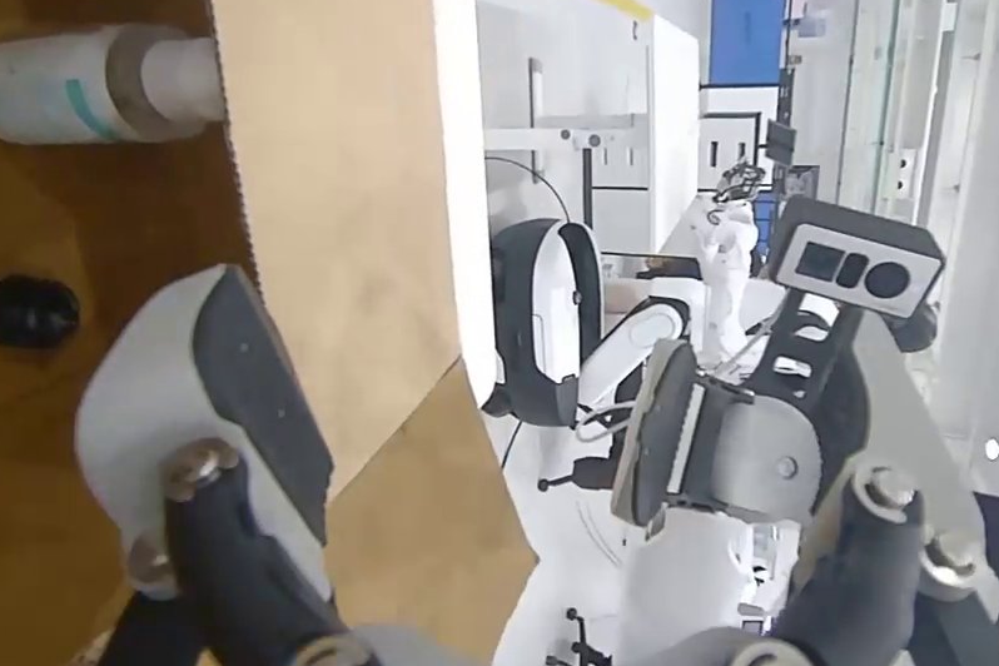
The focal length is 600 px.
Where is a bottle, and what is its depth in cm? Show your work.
Location: (50, 97)
Endpoints: (92, 26), (95, 144)
Apparent size = √((95 - 92)² + (144 - 26)²) = 118 px
True size ≈ 3.8 cm
Depth = focal length · true size / apparent size = 600 · 3.8 / 118 = 19.3 cm
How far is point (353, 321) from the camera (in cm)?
19.2
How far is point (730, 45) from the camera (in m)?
6.374
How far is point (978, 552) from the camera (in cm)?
7.7
